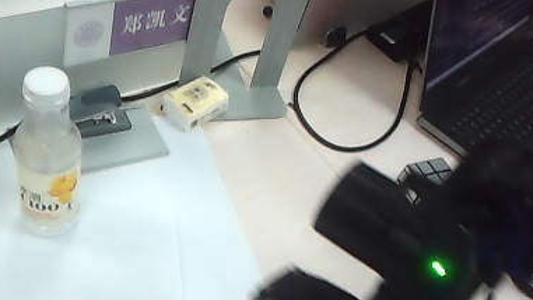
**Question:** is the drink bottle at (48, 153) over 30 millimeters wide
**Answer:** Yes.

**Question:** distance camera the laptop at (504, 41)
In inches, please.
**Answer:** Looks like 41.6 inches.

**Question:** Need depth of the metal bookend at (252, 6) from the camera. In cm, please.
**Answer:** The depth is 106.9 centimeters.

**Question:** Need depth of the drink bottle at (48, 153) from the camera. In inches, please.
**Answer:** Somewhere near 24.0 inches.

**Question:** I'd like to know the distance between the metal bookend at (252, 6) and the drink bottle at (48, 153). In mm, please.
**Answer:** Around 579 millimeters.

